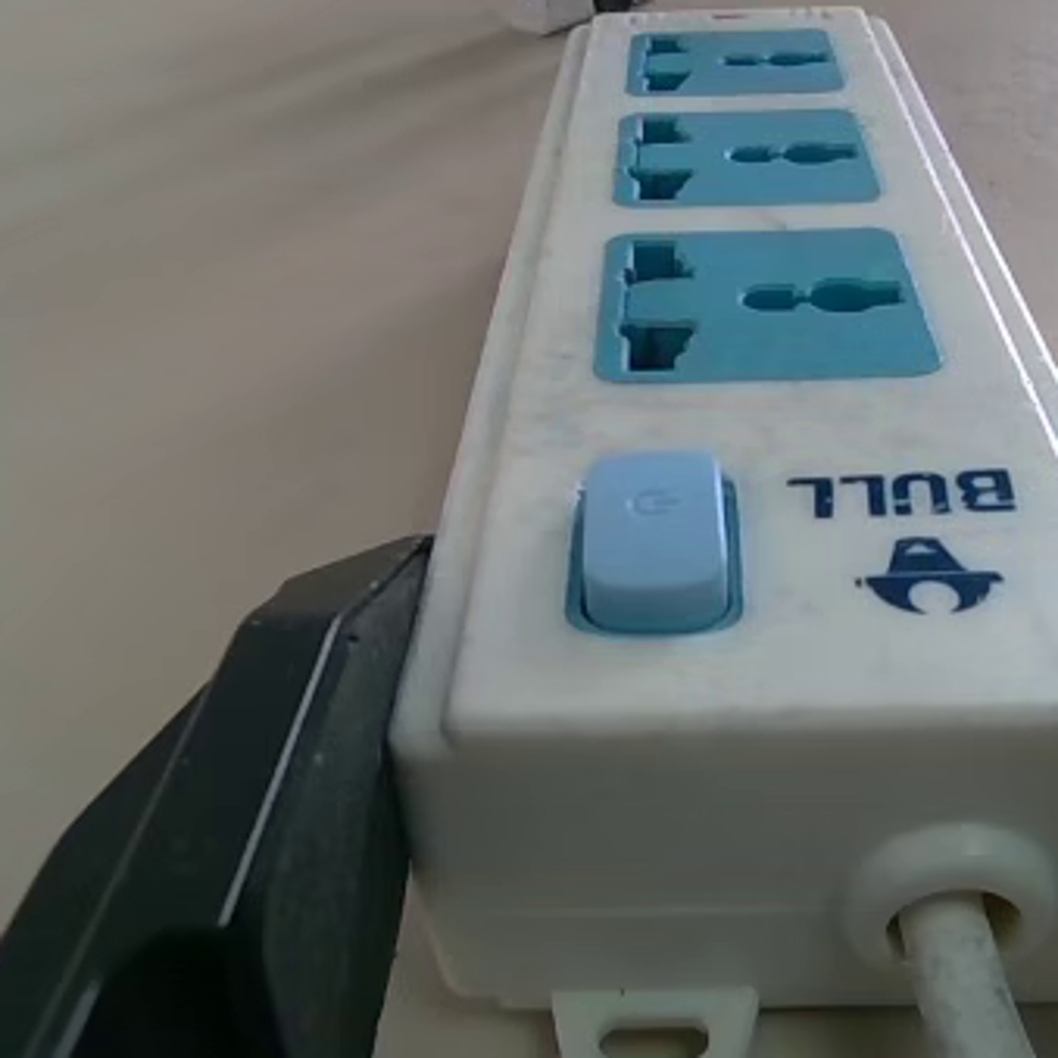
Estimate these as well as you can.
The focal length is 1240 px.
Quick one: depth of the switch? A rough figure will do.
roughly 9 cm

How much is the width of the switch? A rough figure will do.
roughly 1 cm

